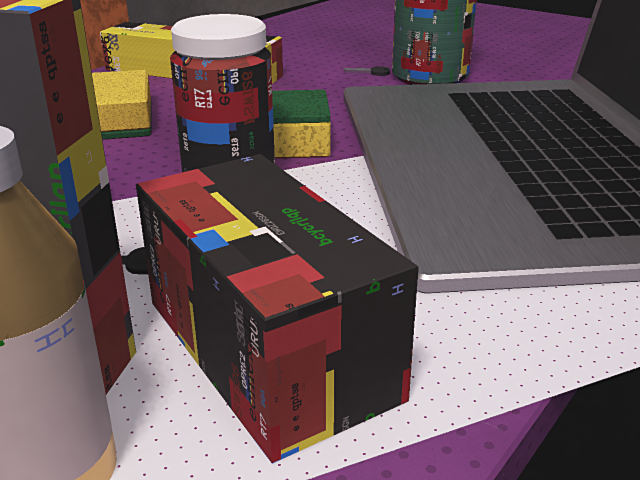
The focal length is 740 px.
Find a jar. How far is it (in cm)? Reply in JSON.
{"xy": [222, 89], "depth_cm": 46.2}
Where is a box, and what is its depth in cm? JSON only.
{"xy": [279, 300], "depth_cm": 27.4}
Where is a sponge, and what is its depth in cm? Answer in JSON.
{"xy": [123, 103], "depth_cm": 59.3}
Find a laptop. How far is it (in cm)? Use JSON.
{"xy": [515, 169], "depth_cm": 51.8}
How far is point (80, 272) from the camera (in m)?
0.258
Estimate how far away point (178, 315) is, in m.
0.360
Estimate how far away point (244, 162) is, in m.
0.384
